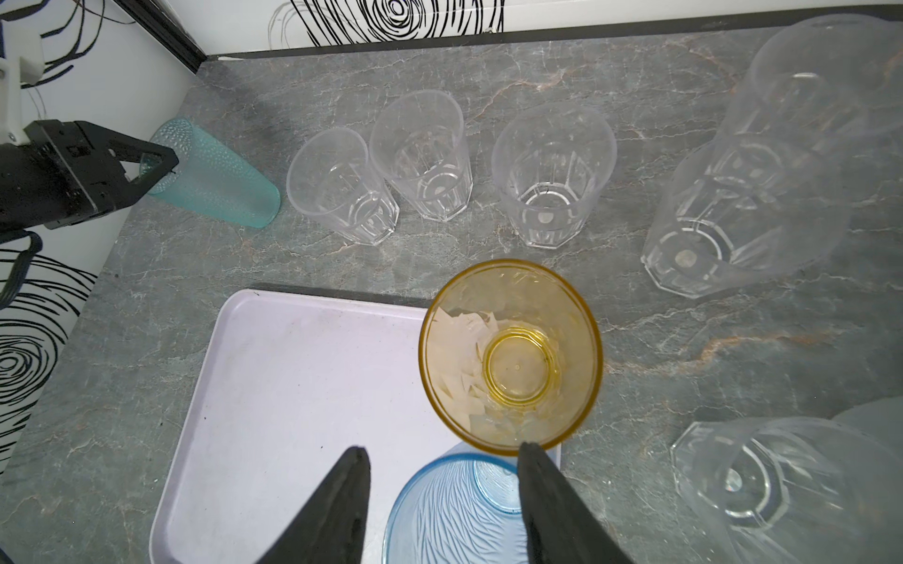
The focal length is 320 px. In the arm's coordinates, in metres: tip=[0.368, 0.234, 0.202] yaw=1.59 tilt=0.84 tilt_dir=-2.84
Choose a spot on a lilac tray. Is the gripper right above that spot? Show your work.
Lilac tray: pixel (293, 391)
Spot straight below the gripper: (471, 439)
Error right in the picture ≈ -0.216 m
Error up in the picture ≈ 0.023 m
Picture right, in the arm's axes = (cos(yaw), sin(yaw)) = (cos(1.59), sin(1.59)) = (-0.019, 1.000)
Picture up, in the arm's axes = (-sin(yaw), cos(yaw)) = (-1.000, -0.019)
Move = error right * picture right + error up * picture up = -0.216 * (-0.019, 1.000) + 0.023 * (-1.000, -0.019) = (-0.019, -0.216) m
Target = tip + move = (0.368, 0.234) + (-0.019, -0.216) = (0.349, 0.018) m
Length of the move = sqrt((-0.019)^2 + (-0.216)^2) = 0.217 m
Lined up (within 0.02 m)? 0.217 >= 0.02, so no
